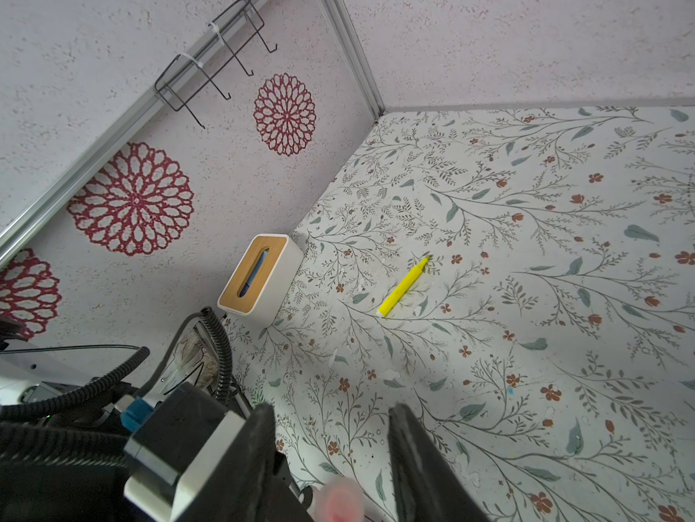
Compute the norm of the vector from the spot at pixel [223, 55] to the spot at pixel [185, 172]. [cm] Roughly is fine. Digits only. 23
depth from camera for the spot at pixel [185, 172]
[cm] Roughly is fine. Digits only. 58
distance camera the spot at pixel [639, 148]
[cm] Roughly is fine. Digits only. 42
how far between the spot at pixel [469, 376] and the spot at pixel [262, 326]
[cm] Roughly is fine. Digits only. 39
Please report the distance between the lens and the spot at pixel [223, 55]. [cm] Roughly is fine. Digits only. 55
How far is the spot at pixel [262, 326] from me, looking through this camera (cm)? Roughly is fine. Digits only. 59
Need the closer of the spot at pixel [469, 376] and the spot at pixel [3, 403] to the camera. spot at pixel [3, 403]
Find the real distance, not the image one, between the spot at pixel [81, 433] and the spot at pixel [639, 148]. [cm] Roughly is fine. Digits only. 63
